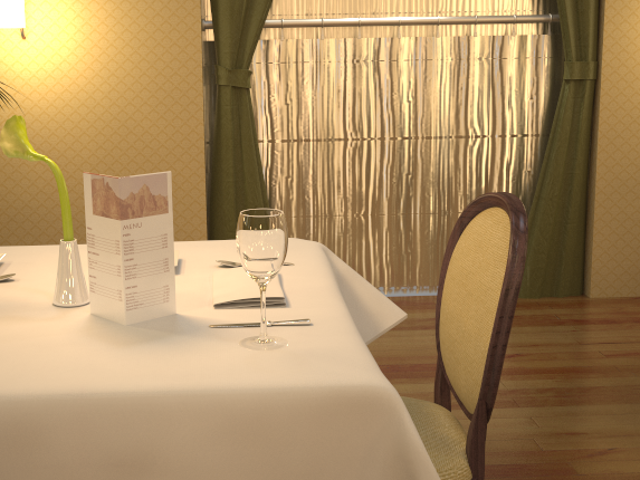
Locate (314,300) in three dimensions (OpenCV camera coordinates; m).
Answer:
(-0.01, 0.12, 1.97)

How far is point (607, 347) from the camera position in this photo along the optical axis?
4128 millimetres

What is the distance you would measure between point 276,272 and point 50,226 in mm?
3120

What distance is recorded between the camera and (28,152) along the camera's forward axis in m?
1.90

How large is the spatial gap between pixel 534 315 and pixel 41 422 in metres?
3.43

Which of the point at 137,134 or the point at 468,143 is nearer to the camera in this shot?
the point at 137,134

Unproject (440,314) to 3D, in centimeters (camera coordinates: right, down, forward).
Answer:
(27, 17, 223)

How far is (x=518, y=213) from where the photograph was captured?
1912mm

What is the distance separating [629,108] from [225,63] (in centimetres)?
189

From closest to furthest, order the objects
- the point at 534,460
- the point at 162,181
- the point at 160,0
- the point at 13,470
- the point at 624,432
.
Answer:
1. the point at 13,470
2. the point at 162,181
3. the point at 534,460
4. the point at 624,432
5. the point at 160,0

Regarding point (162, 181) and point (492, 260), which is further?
point (492, 260)

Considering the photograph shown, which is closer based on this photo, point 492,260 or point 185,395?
point 185,395

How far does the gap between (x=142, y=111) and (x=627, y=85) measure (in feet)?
7.37

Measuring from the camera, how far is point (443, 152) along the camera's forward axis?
4.85m

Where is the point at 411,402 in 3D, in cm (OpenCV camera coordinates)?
(20, 35, 218)

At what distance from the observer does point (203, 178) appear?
4.57 meters

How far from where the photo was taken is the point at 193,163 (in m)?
4.55

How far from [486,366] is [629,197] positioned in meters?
3.19

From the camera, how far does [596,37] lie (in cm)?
468

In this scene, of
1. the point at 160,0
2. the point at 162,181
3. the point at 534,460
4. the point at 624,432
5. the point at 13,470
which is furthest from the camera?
the point at 160,0

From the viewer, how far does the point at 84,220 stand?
4.55m

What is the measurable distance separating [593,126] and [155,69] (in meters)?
2.08

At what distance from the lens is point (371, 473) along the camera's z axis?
155cm
